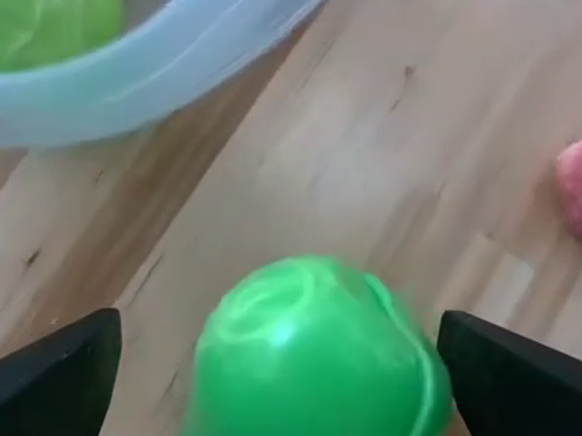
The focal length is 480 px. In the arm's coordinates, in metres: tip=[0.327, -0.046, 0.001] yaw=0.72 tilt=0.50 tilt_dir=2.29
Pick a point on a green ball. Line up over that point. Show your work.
Green ball: pixel (318, 414)
Where the gripper would land: (292, 335)
Error right in the image ~ 0.003 m
Error up in the image ~ -0.013 m
Image right, in the arm's axes = (cos(yaw), sin(yaw)) = (cos(0.72), sin(0.72)) = (0.752, 0.659)
Image up, in the arm's axes = (-sin(yaw), cos(yaw)) = (-0.659, 0.752)
Move = error right * image right + error up * image up = 0.003 * (0.752, 0.659) + (-0.013) * (-0.659, 0.752) = (0.011, -0.008) m
Target = tip + move = (0.327, -0.046) + (0.011, -0.008) = (0.338, -0.054) m
Length of the move = sqrt(0.011**2 + (-0.008)**2) = 0.014 m
Lined up to begin with (within 0.02 m)? 0.014 < 0.02, so yes
